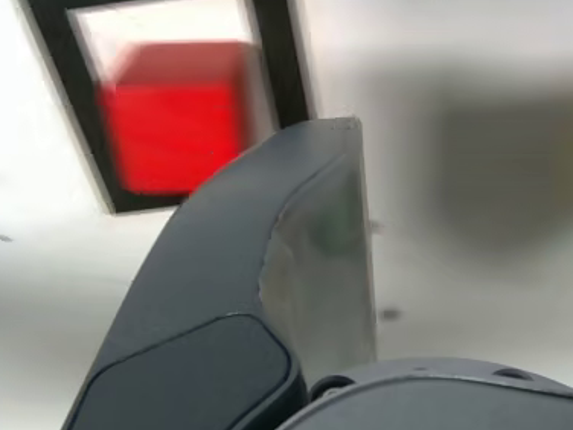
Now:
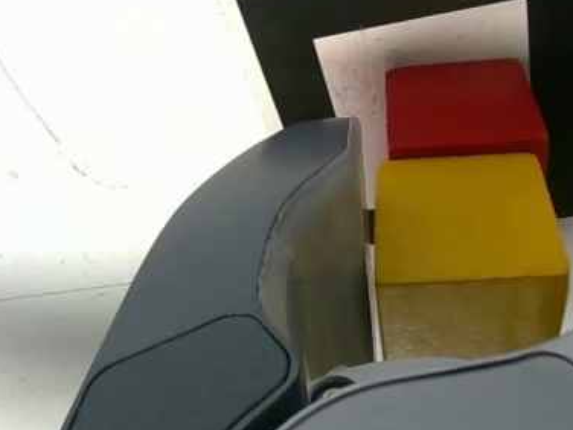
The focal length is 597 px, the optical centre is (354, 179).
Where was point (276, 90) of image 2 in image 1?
[55, 55]
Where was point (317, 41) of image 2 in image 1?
[79, 15]
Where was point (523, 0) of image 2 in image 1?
out of view
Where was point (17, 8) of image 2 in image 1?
out of view
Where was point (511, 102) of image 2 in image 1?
[215, 64]
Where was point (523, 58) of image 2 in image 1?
[245, 40]
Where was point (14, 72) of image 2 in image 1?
out of view
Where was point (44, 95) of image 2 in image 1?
out of view
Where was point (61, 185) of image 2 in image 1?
out of view
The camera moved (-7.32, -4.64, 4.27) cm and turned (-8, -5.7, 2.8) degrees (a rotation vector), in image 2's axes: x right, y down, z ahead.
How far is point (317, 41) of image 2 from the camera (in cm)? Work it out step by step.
Match in image 1: (79, 15)
Lens distortion: small
Without the rotation = (79, 15) rotated by (8, 5.7, -2.8) degrees = (127, -57)
Disparity in x = 127 - 317 = -190 px
Pixels from centre = 127 - 354 = -227 px
Depth = (focal length * move right - pixels from centre * move ahead) / disparity = (597 * (-7.32) - (-227) * 4.27) / (-190) = (-4370.04 - (-969.29)) / (-190) = -3400.75 / (-190) = 17.9 cm
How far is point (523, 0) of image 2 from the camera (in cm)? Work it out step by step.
Match in image 1: out of view, so can't triangulate
Depth by eye: about 16.6 cm
